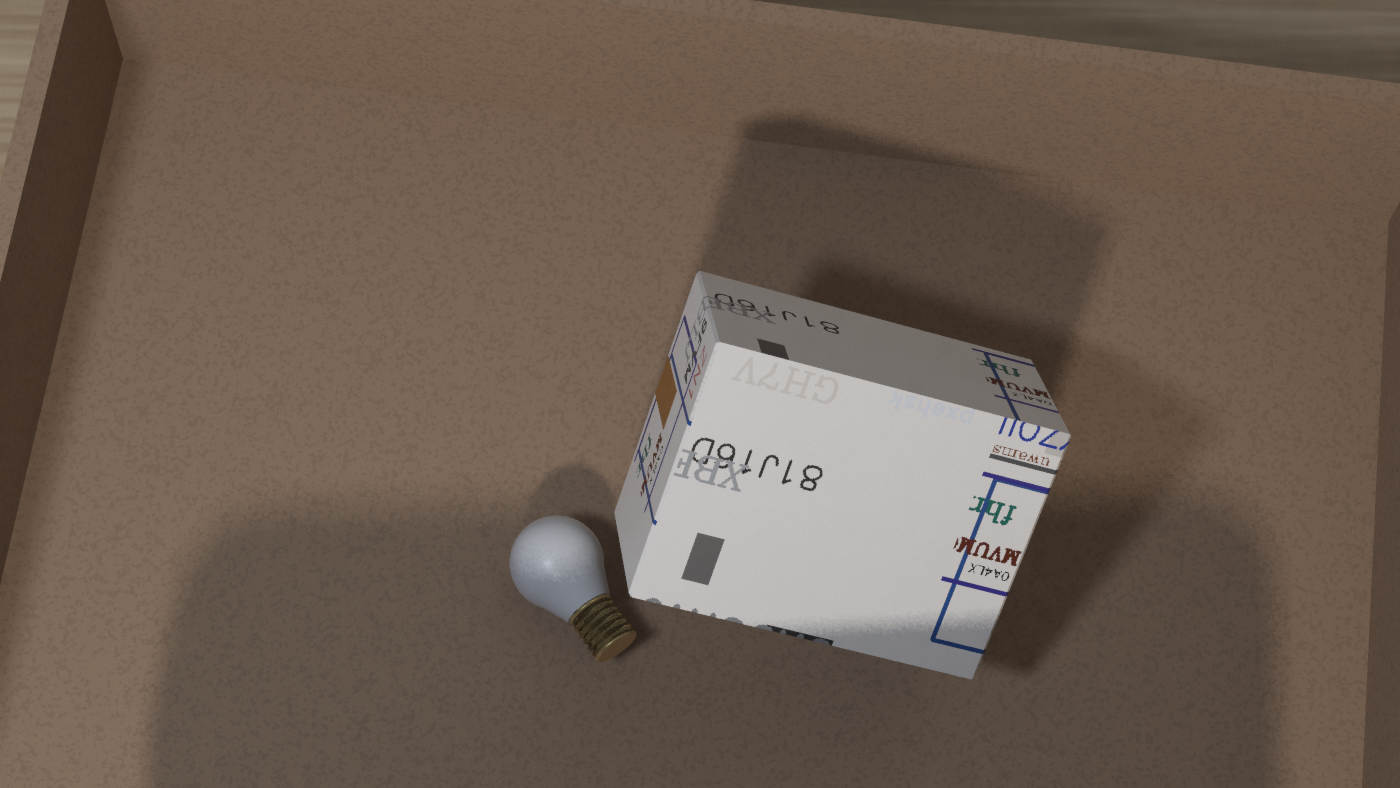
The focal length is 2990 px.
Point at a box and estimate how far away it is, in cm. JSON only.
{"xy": [837, 477], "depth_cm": 77.9}
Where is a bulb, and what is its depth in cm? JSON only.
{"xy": [570, 582], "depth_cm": 82.7}
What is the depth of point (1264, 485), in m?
0.869
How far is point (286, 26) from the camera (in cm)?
87.9
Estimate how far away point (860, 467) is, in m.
0.778
